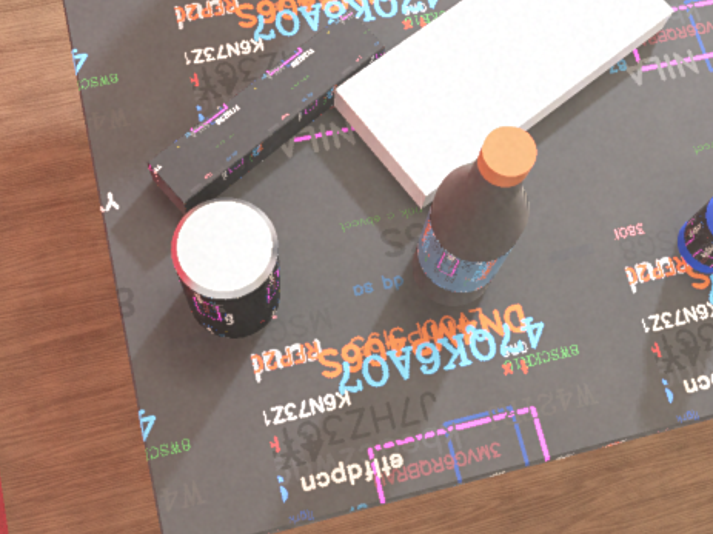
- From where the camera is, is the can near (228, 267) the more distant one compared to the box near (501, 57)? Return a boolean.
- false
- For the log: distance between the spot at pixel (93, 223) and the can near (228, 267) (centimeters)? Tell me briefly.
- It comes to 102.1 cm.
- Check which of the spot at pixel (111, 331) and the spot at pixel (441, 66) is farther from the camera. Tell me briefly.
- It would be the spot at pixel (111, 331).
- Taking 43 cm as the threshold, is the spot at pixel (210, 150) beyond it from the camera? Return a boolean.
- true
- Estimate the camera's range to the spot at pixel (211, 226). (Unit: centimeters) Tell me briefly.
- About 68.8 cm.
